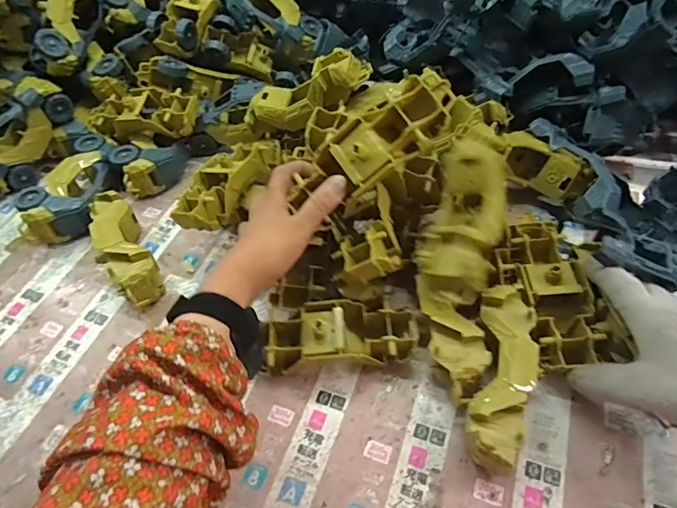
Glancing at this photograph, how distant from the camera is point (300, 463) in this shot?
0.405 metres

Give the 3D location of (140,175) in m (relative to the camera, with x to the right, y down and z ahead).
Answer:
(-0.261, -0.104, 0.605)

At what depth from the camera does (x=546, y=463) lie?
1.278 feet

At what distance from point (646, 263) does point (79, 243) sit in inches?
25.18

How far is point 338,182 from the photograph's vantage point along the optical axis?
41.2 centimetres

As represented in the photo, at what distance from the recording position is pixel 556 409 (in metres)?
0.415

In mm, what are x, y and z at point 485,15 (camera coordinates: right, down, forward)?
(179, -291, 561)

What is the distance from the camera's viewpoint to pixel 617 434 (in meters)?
0.396

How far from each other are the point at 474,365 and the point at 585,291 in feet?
0.463

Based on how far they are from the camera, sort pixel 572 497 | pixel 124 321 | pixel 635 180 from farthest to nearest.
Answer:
pixel 635 180
pixel 124 321
pixel 572 497

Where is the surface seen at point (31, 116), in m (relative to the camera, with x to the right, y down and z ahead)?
(-0.423, -0.190, 0.631)

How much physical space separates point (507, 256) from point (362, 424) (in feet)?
0.736

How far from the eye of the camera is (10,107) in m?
0.621

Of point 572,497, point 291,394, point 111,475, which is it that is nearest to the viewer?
point 111,475

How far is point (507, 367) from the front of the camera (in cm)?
39.3

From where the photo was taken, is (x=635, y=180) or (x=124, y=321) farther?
(x=635, y=180)

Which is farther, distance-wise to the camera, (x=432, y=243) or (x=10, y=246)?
(x=10, y=246)

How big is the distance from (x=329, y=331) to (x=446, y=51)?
1.190 feet

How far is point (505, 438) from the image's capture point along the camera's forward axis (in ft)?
1.177

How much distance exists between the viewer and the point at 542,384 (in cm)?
43.2

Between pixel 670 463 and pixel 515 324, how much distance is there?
163 mm

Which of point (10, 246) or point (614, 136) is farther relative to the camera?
point (10, 246)

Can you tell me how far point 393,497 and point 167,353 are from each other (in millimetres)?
228
